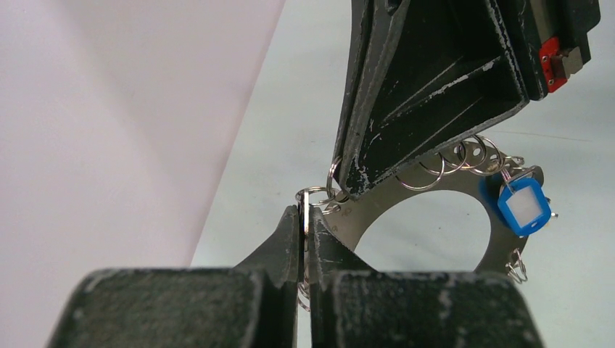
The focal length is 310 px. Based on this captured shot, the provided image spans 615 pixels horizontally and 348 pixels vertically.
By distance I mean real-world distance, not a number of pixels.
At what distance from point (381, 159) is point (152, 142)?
577mm

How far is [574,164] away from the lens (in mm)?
316

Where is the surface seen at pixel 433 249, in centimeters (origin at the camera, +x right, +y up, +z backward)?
(15.1, -9.1, -38.0)

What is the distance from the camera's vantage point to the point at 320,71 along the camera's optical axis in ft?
1.959

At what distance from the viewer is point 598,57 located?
0.329 meters

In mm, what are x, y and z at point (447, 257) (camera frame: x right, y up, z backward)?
(162, -99, -367)

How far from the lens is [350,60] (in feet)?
0.447

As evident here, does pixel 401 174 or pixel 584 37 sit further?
pixel 401 174

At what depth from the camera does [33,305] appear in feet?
1.682

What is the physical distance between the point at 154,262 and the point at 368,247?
0.463m

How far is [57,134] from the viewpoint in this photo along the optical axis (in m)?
0.495

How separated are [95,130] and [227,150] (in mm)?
260

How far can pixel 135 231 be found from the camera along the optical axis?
0.606 metres

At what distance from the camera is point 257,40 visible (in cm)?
72.1

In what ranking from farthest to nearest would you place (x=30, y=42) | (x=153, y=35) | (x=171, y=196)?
(x=171, y=196), (x=153, y=35), (x=30, y=42)

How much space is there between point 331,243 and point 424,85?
0.239ft

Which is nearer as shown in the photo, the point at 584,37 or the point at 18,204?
the point at 584,37

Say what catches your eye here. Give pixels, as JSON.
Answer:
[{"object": "keyring", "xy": [354, 231]}, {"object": "blue tag", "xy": [523, 207]}]
